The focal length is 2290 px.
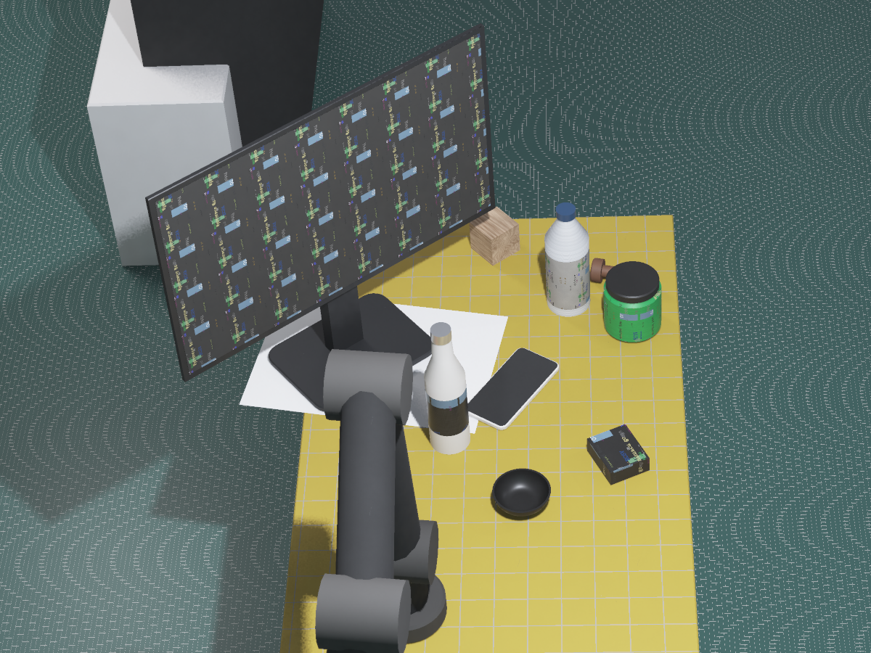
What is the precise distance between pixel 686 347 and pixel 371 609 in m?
1.94

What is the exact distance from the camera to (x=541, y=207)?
4718 mm

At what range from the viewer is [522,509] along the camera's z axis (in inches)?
129.63

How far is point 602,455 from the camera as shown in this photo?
332.4 centimetres

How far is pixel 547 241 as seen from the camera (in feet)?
11.45

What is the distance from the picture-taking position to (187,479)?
4247mm

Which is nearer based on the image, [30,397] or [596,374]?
[596,374]

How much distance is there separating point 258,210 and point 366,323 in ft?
1.33

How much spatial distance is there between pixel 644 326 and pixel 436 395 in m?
0.39

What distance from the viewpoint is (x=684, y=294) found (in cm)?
451.0

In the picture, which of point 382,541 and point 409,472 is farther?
point 409,472

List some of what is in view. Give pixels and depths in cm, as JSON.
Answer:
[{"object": "box", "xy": [618, 454], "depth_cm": 332.3}, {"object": "bottle", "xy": [446, 395], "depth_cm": 329.2}]

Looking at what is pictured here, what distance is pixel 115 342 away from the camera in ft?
14.82

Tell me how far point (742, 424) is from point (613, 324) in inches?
32.63

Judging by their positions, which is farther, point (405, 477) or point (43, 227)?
point (43, 227)

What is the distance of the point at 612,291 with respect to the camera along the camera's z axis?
346.6 cm

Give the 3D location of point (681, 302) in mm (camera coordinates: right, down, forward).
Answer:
(483, -46, 4494)

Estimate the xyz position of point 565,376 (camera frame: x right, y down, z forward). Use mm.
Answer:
(197, 76, 3481)
